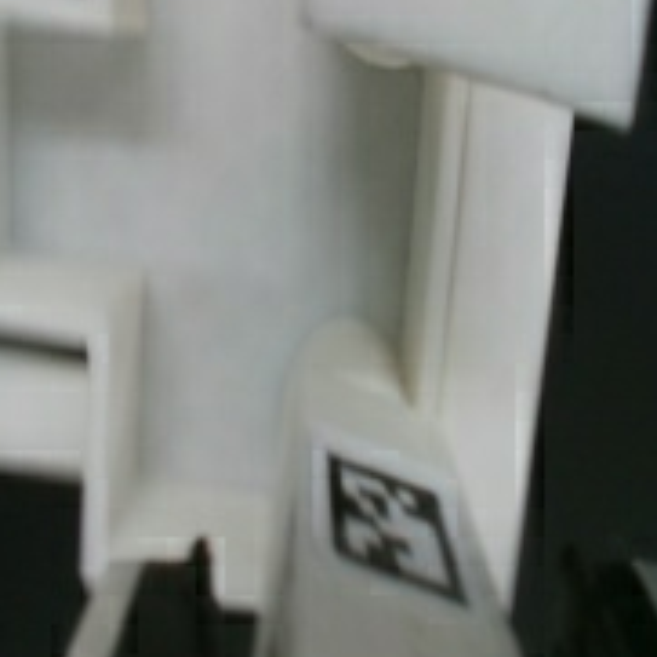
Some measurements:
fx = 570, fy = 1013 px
The spot at column 651, row 245 is how far from the camera?
Approximately 6 inches.
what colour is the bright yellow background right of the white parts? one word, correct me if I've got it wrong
Black
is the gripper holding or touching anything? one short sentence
A white piece with a printed tag sits between the fingers, but I can't tell whether they're touching it.
Which is farther from the spot the photo was taken from, the spot at column 419, row 600 or the slotted white panel near column 81, row 226?
I'd go with the slotted white panel near column 81, row 226.
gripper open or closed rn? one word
Open
Kindly provide the distance between the slotted white panel near column 81, row 226 and the spot at column 419, row 600.
They're about 4 inches apart.
